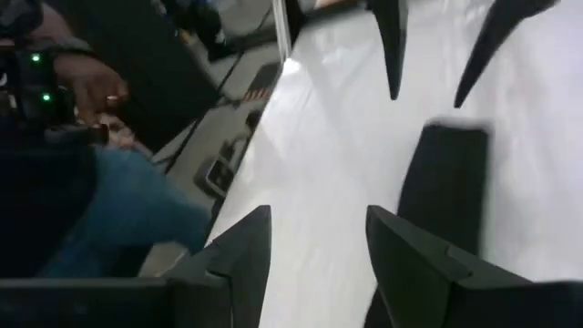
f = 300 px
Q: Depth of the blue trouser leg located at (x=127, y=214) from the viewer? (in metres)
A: 0.824 metres
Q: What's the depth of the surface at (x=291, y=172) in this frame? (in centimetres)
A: 38.4 centimetres
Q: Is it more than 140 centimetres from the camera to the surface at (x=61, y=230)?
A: No
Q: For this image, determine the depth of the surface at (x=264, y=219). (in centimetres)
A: 9.0 centimetres
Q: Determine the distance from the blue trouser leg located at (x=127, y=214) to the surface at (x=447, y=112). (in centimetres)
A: 83.0 centimetres
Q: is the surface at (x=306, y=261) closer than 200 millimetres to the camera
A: No
